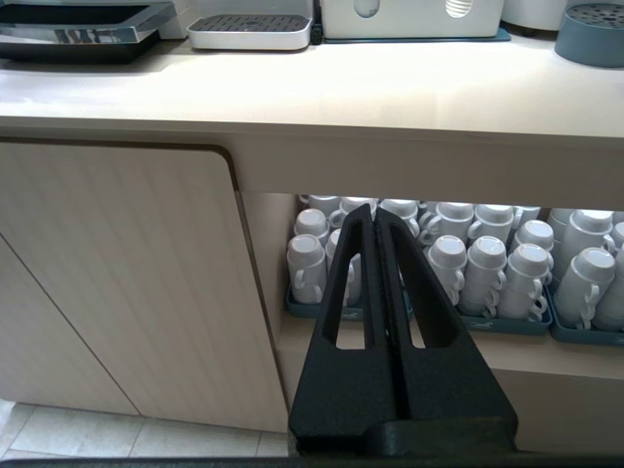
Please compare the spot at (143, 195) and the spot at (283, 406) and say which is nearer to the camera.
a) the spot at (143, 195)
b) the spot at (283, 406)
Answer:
a) the spot at (143, 195)
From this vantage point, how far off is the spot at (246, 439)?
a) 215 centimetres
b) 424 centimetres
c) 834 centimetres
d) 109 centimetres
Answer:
d) 109 centimetres
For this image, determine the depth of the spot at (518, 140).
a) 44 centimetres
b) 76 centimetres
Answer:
a) 44 centimetres
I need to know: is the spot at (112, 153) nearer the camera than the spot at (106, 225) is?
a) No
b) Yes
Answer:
b) Yes
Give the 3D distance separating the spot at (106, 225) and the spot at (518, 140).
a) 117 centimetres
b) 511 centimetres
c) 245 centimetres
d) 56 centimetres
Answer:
d) 56 centimetres
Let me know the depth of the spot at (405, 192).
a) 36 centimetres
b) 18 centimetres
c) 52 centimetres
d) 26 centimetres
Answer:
c) 52 centimetres
